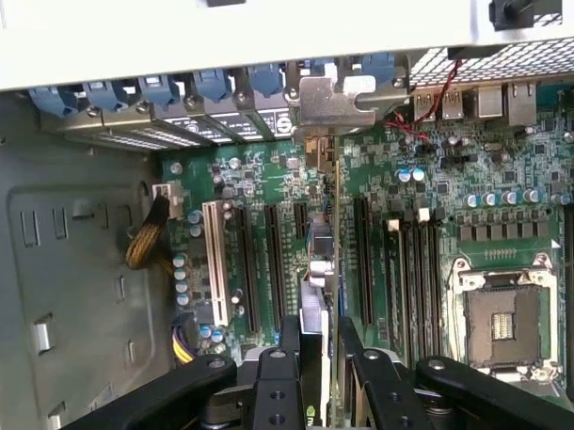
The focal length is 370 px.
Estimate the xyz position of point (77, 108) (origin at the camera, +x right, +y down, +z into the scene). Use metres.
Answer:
(-0.083, -0.042, 0.145)

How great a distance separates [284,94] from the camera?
0.481ft

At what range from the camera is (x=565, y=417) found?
7.7cm

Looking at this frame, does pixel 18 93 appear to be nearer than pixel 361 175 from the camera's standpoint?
Yes

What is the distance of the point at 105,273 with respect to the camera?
0.196m

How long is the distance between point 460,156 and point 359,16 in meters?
0.170

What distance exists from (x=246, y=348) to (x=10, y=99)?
20.6cm

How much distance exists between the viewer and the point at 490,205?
0.252 m

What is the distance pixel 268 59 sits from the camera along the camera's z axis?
0.339 feet

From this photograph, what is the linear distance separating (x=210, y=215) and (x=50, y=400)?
13.3 centimetres

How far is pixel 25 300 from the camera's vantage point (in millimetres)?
140

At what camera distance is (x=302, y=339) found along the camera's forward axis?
12.7 cm

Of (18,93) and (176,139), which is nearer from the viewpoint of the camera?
(18,93)

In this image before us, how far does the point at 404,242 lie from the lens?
0.836ft

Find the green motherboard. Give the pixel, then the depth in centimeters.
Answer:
(431,173), 25.2 centimeters

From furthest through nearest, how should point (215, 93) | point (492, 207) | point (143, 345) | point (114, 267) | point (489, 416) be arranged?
point (492, 207), point (143, 345), point (114, 267), point (215, 93), point (489, 416)

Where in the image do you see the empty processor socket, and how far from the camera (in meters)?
[501, 324], 0.258 meters

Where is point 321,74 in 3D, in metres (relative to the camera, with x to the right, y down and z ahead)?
(0.013, -0.054, 0.143)

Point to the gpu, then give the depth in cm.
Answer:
(320, 266), 14.4 cm
